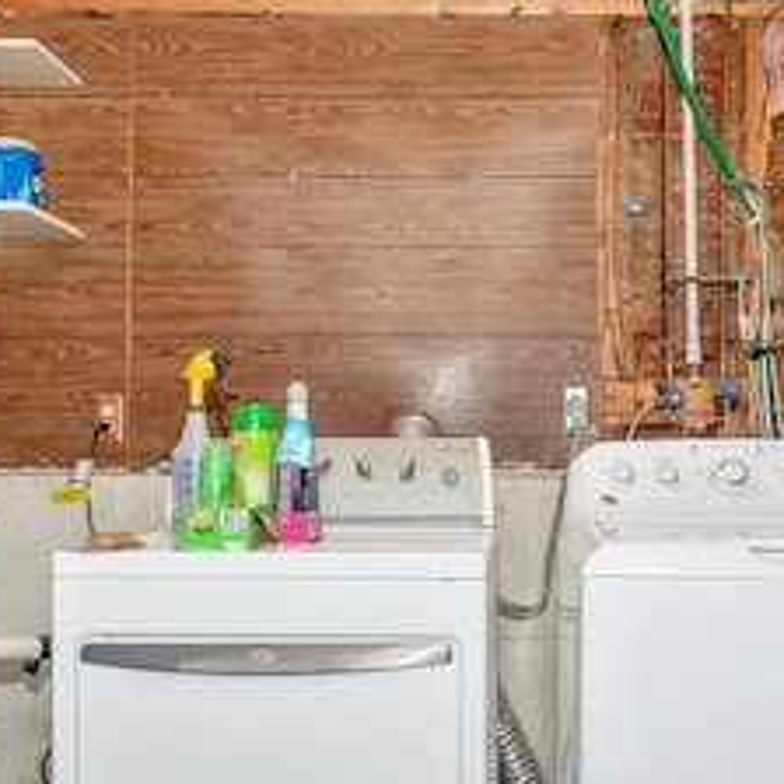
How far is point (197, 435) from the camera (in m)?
2.102
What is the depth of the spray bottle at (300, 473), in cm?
201.8
